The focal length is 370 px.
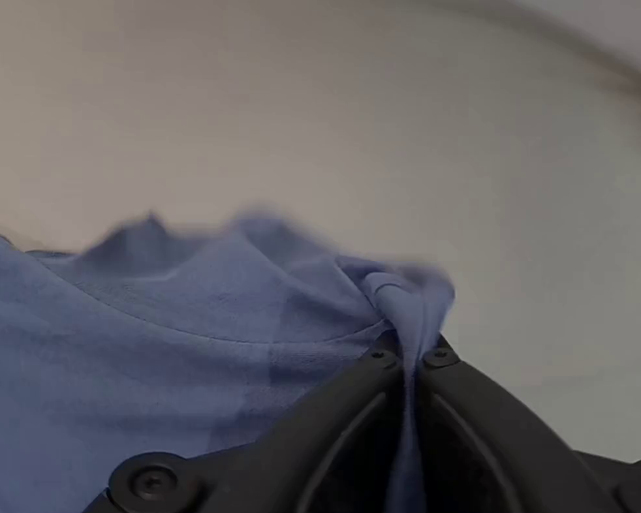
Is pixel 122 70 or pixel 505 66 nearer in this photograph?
pixel 122 70

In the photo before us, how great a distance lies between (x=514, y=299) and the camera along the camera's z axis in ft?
1.011

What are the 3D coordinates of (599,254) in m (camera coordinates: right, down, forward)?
(0.311, 0.011, 0.339)

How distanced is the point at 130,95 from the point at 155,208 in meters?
0.174

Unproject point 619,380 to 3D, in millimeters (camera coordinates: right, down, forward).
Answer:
(271, 139, 267)

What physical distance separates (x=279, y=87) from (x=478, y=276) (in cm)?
31.3

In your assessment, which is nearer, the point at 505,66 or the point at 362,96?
the point at 362,96

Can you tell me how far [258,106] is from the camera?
39.6 cm

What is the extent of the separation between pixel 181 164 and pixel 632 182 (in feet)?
1.980

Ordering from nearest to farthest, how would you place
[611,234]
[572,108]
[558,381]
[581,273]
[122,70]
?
[558,381] < [581,273] < [611,234] < [122,70] < [572,108]

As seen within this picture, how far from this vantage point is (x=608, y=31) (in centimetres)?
66.3

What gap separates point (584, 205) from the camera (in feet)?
1.229

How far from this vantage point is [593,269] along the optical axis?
329 millimetres

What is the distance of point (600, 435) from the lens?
24.3cm

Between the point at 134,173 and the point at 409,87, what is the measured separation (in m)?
0.354

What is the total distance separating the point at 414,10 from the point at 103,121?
57.5 cm

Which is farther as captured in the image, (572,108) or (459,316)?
(572,108)

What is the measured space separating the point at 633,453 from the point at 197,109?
565 millimetres

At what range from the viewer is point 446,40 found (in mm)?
534

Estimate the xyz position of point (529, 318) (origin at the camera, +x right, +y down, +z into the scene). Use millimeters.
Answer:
(183, 64, 299)

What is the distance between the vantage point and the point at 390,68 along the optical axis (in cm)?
46.4

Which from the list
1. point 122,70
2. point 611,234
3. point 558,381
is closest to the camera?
point 558,381

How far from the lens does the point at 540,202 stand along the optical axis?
1.214 feet
